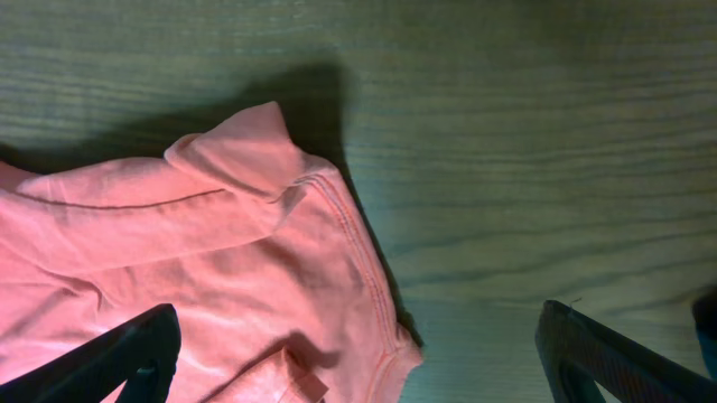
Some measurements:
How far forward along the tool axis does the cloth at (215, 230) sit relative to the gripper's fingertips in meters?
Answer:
~0.091 metres.
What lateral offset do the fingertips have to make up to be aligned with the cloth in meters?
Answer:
0.072 metres left.
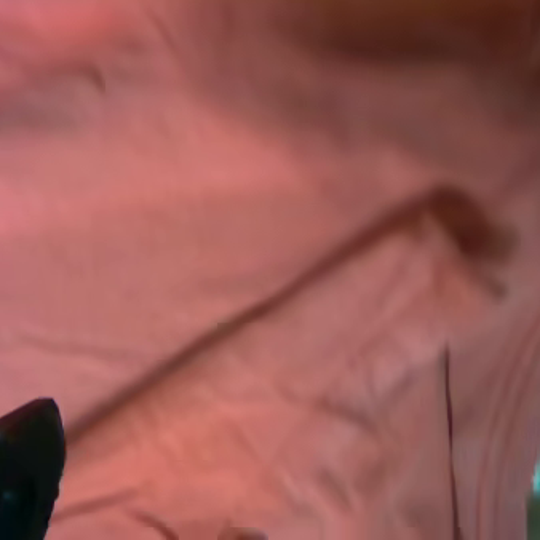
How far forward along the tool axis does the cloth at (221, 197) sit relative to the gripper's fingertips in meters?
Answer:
~0.110 metres.
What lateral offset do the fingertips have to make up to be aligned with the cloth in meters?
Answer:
0.035 metres left.
